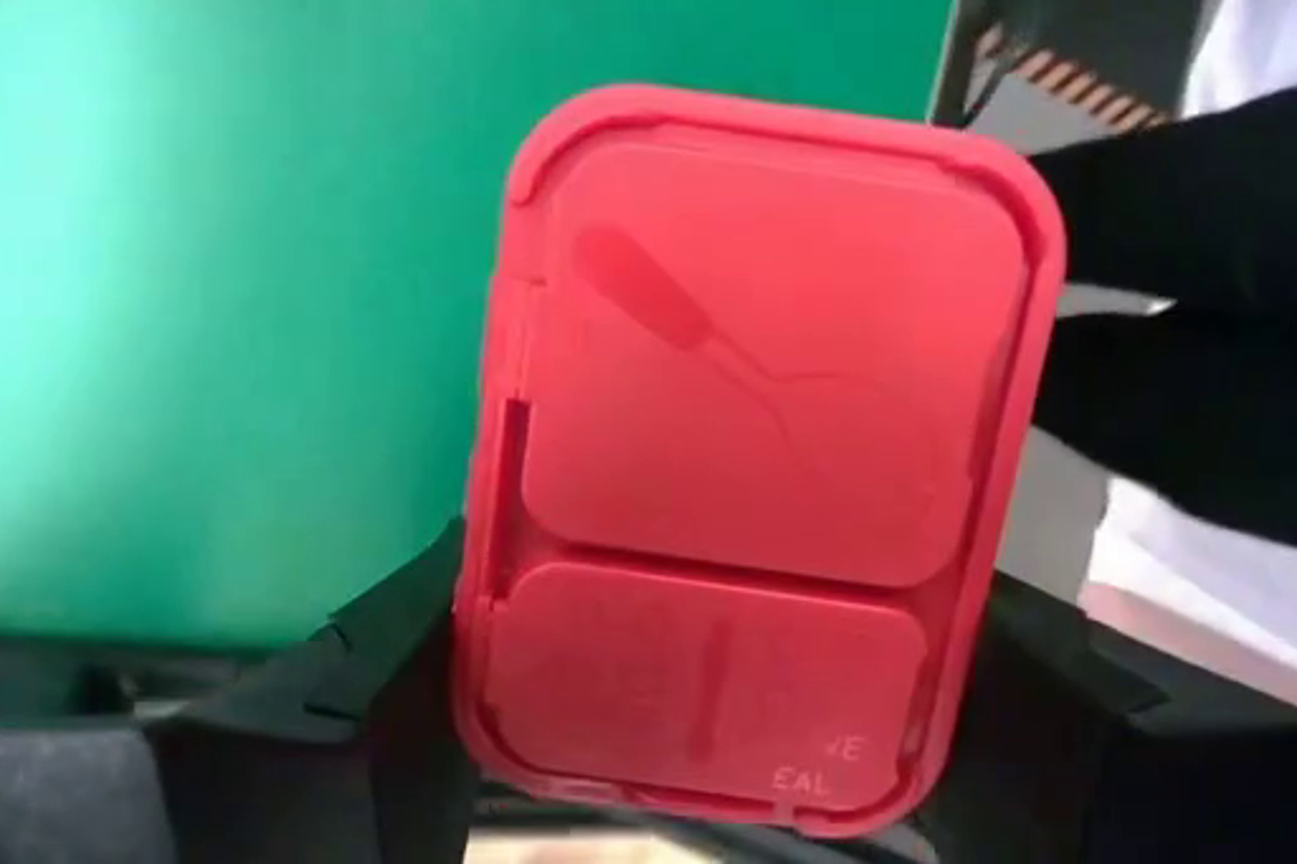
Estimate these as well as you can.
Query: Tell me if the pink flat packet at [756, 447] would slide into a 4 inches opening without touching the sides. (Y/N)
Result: Y
